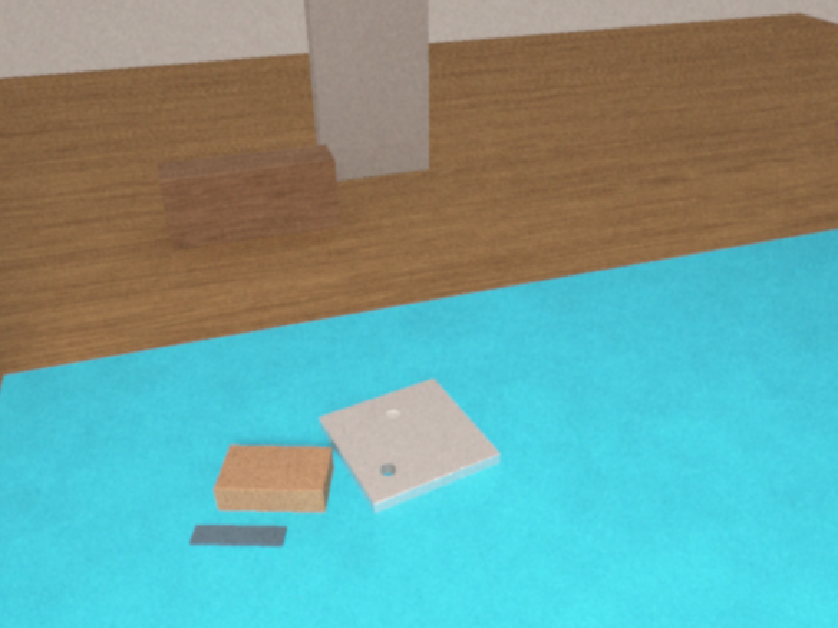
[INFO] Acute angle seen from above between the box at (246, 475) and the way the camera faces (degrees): 87 degrees
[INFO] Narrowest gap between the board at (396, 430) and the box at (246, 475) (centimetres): 1.0cm
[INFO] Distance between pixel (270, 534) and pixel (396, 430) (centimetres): 15.4cm
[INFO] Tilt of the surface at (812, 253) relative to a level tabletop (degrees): 0 degrees
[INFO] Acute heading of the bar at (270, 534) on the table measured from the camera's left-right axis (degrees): 2 degrees
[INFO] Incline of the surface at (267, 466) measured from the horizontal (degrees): 0 degrees
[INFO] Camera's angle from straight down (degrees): 57 degrees
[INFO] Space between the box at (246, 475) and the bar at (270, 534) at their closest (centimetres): 1.8cm
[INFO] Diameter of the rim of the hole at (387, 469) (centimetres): 1.6cm
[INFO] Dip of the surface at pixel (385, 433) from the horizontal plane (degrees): 0 degrees
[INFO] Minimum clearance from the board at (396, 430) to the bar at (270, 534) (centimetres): 7.1cm
